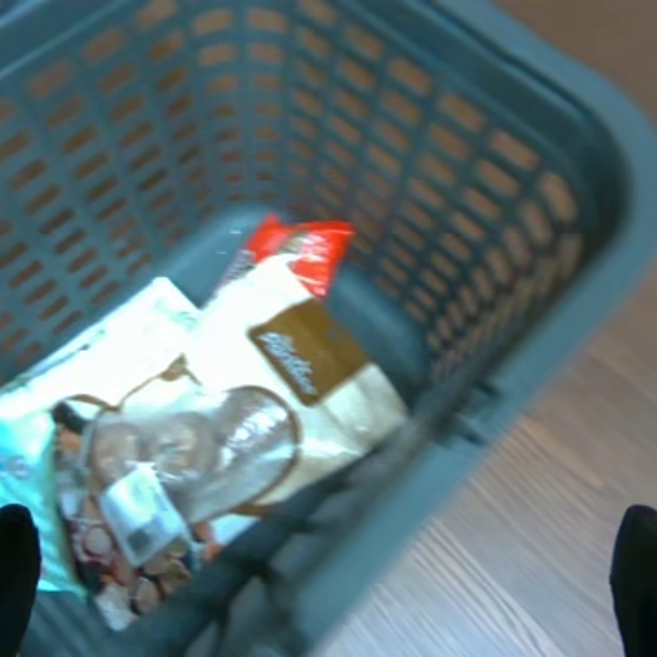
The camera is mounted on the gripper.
the basket near (48, 163) left or right of hand: left
fingertips to the snack bag near (311, 245) (centimeters): 38
the basket near (48, 163) depth estimate (centimeters): 34
wrist-cam vertical offset from the tool axis to the basket near (48, 163) (centimeters; positive means down): -1
